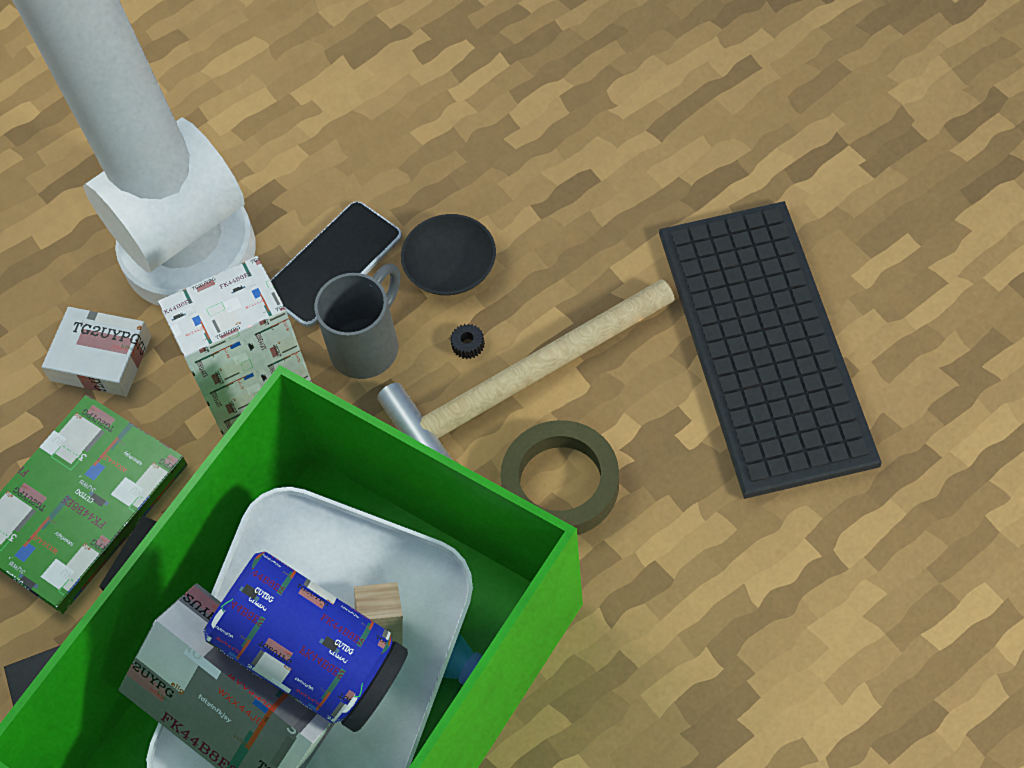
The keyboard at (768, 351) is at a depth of 1.6 m.
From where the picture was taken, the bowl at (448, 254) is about 1.7 m away.
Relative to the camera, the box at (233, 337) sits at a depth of 1.4 m.
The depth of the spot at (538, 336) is 1.6 m.
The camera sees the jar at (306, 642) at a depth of 1.3 m.
